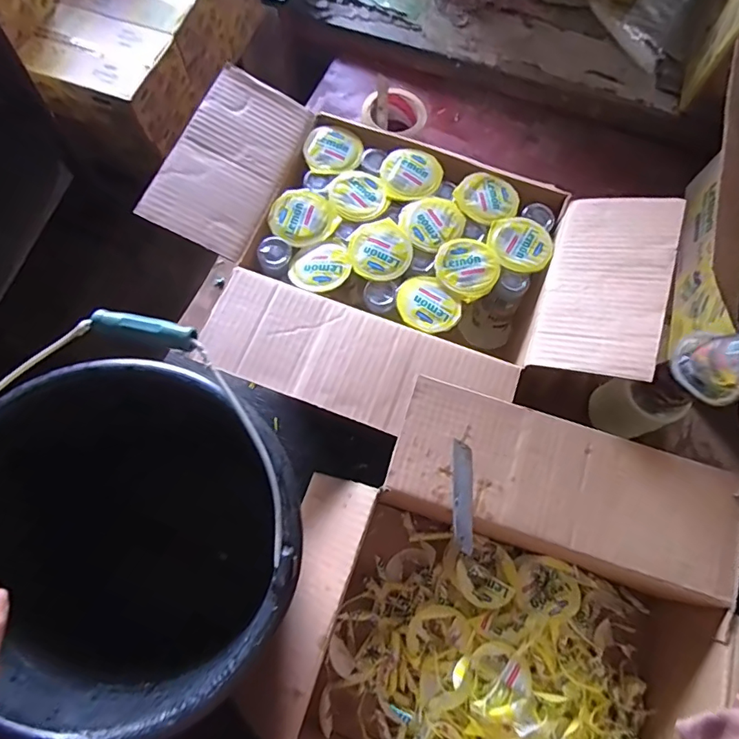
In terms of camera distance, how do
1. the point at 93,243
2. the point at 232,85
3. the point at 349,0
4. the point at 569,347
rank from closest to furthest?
the point at 569,347, the point at 232,85, the point at 349,0, the point at 93,243

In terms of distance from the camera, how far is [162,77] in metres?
1.242

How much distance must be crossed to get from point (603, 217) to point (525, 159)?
270mm

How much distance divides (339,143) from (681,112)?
0.550 m

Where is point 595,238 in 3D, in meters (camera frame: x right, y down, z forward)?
(0.257, -0.150, 0.551)

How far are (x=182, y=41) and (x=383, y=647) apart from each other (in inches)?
59.98

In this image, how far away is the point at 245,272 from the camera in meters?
0.534

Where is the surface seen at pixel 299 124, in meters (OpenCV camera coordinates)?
(-0.088, -0.306, 0.606)

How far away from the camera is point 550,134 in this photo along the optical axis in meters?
0.794

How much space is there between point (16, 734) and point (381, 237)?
519 millimetres

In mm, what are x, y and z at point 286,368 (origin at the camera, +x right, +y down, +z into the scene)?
(-85, -1, 499)

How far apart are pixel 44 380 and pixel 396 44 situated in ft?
2.542

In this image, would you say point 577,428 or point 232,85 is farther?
point 232,85

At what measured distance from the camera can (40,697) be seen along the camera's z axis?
346mm

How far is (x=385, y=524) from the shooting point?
1.868ft

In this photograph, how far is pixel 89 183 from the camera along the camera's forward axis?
1452 mm

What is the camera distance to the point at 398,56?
2.707 ft

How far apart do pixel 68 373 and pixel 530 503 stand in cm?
42.1

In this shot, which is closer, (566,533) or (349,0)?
(566,533)

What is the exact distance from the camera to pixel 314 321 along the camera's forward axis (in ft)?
1.698

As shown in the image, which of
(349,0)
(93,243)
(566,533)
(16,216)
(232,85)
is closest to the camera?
(566,533)

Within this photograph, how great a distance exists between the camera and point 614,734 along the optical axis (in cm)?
47.8
